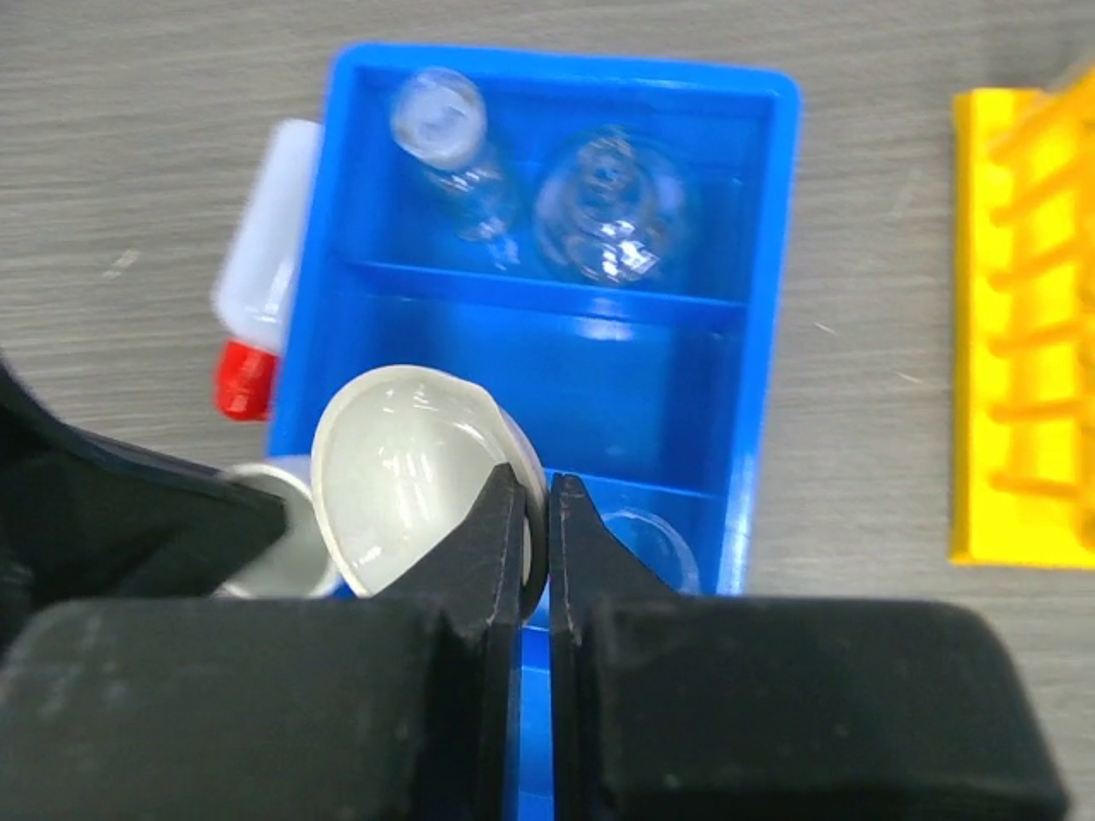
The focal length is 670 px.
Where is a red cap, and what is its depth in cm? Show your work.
Pixel: (245, 372)
Endpoints: (237, 420), (251, 346)
Size in the image = sqrt((251 - 237)^2 + (420 - 346)^2) = 75 px
Actual size ≈ 3.8 cm
Depth = focal length * actual size / size in the image = 670 * 3.8 / 75 = 33.9 cm
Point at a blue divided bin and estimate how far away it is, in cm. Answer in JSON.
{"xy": [633, 385], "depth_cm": 34.3}
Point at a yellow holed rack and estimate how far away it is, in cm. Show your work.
Pixel: (1023, 144)
Endpoints: (1023, 89), (1023, 563)
Size in the image = 563 - 89 = 474 px
Actual size ≈ 22.8 cm
Depth = focal length * actual size / size in the image = 670 * 22.8 / 474 = 32.2 cm
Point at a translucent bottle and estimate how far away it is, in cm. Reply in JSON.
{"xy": [438, 115], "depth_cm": 27.3}
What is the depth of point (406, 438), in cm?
15.6
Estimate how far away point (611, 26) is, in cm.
36.6
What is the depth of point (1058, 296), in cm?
31.3
